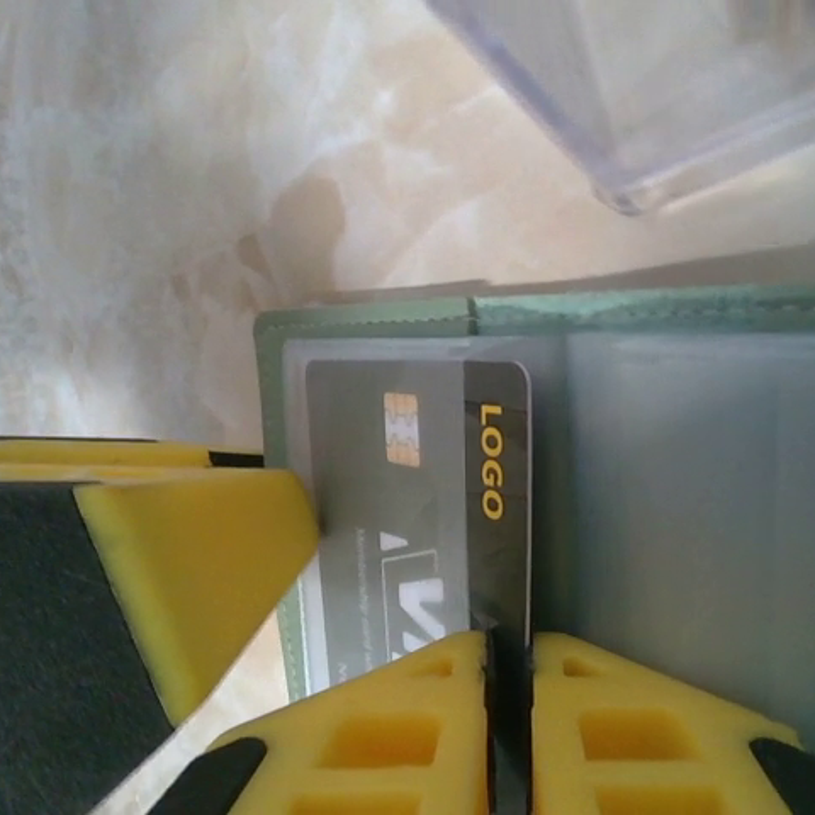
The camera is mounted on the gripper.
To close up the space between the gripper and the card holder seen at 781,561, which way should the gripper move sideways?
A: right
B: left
A
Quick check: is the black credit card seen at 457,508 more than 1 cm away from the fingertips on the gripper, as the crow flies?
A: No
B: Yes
B
